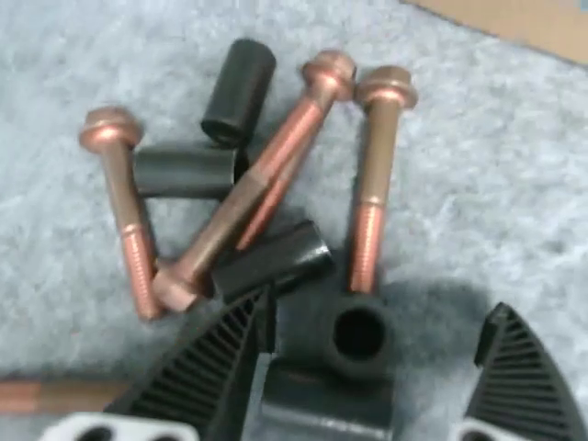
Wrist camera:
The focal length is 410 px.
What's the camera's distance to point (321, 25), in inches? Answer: 6.3in.
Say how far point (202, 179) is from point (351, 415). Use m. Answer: 0.081m.
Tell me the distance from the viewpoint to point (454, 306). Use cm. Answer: 12.2cm.
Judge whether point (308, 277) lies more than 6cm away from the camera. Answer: Yes.
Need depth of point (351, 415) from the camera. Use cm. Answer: 10.5cm.
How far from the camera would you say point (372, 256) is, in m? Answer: 0.124m.
